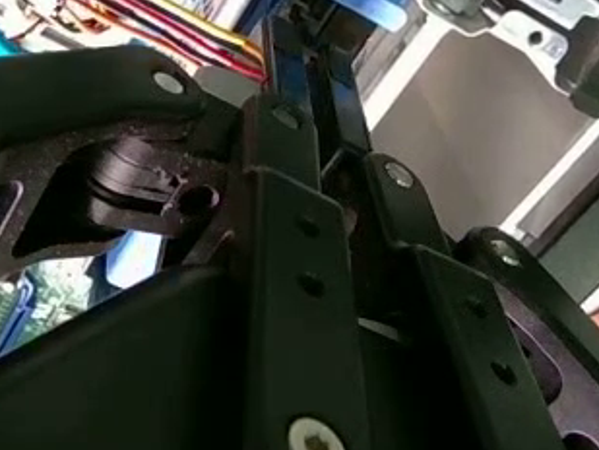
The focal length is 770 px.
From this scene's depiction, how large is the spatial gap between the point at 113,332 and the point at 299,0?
10.2 cm

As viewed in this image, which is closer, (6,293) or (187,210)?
(187,210)

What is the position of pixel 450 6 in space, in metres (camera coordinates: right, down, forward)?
(0.032, -0.046, 0.161)

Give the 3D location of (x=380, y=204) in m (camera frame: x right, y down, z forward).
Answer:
(0.012, -0.003, 0.120)

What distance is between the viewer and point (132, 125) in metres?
0.103

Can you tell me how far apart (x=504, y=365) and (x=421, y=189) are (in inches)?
1.70

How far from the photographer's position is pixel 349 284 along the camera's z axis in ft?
0.298

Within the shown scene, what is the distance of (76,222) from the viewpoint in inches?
4.45

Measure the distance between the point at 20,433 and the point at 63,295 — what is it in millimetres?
328

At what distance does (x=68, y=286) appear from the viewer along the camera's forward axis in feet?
1.229

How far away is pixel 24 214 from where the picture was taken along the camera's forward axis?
0.099 m

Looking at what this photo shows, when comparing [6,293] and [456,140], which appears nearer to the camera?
[456,140]

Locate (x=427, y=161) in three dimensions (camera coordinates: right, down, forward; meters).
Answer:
(0.044, -0.022, 0.268)

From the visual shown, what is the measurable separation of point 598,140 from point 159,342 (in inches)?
4.84

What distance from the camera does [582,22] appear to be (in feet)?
0.520

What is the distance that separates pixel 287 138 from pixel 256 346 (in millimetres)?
49

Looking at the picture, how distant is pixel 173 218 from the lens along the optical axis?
119 mm

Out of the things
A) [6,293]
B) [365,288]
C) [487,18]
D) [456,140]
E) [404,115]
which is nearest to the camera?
[365,288]

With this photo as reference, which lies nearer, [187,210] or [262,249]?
[262,249]

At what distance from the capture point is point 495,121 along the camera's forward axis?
0.237 meters

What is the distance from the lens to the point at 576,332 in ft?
0.377

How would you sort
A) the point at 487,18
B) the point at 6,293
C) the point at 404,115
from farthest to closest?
the point at 6,293
the point at 404,115
the point at 487,18

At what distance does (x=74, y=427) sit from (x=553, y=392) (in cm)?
7.3
